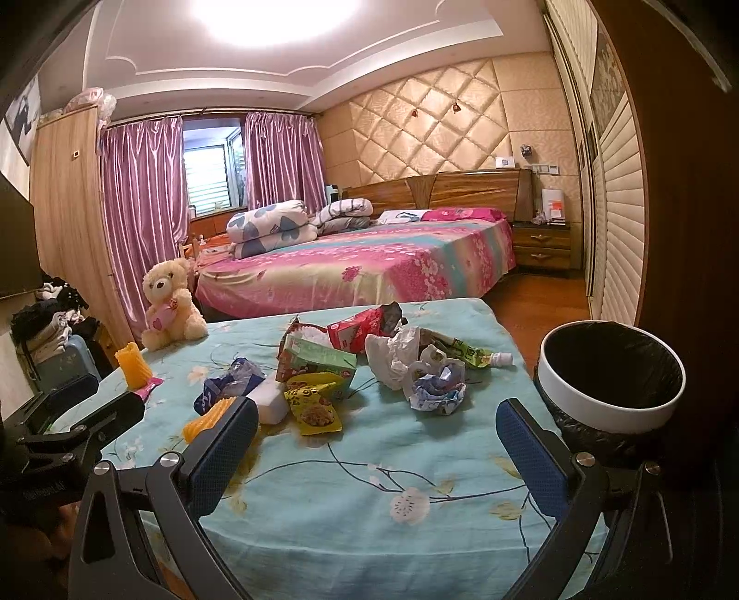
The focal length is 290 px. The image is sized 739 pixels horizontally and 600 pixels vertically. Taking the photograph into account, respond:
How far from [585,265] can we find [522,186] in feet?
2.57

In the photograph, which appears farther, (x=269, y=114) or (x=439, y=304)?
(x=269, y=114)

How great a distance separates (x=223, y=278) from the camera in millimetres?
1390

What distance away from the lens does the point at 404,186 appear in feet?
8.43

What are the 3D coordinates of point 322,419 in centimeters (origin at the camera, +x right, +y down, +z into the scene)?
(-4.7, 9.1, 25.1)

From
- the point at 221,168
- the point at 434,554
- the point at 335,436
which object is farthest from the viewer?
the point at 221,168

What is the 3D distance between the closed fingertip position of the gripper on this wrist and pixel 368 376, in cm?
19.4

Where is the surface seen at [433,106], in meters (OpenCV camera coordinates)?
(0.567, -2.032, 2.137)

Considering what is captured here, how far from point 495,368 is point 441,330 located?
4.72 inches

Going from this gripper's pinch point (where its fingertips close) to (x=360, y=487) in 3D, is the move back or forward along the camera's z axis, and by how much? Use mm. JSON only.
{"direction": "forward", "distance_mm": 55}

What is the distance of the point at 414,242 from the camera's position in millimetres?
1111

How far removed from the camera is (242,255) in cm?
168.2

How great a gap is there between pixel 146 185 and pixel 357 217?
1858 millimetres

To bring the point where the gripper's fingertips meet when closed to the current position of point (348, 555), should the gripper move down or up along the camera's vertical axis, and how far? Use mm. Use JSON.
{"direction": "down", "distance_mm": 108}

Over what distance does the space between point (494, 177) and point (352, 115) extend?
1.83 metres

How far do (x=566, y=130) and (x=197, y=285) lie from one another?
305.7 centimetres

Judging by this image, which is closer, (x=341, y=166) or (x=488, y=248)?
(x=488, y=248)

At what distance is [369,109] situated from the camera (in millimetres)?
2516

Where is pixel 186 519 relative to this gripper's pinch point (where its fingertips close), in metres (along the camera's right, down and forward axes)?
(-0.043, 0.008, -0.087)

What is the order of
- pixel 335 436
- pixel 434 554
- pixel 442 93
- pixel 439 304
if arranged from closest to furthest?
pixel 434 554, pixel 335 436, pixel 439 304, pixel 442 93

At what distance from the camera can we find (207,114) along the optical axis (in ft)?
6.55

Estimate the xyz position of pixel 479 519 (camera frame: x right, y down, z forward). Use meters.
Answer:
(0.068, 0.127, 0.141)

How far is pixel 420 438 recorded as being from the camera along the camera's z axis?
223mm

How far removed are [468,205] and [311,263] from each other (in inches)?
69.48

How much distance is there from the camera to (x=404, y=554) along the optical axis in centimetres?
12.9

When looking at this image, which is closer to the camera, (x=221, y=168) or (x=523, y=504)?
(x=523, y=504)

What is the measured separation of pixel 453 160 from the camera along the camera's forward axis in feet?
7.39
